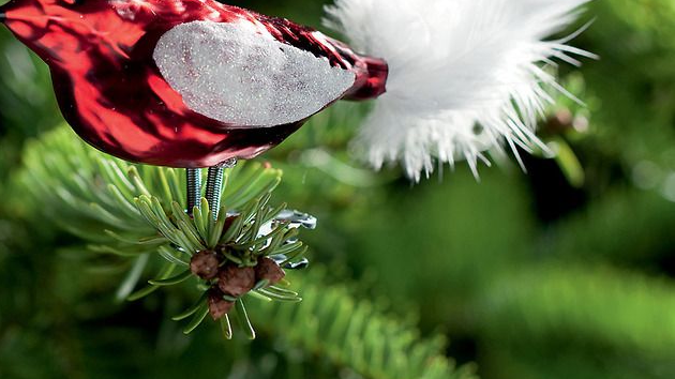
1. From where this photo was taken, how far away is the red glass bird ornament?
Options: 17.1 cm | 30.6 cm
30.6 cm
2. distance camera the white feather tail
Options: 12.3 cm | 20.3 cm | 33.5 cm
33.5 cm
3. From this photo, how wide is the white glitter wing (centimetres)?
2.1 cm
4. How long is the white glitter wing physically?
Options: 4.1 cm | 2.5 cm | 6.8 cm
4.1 cm
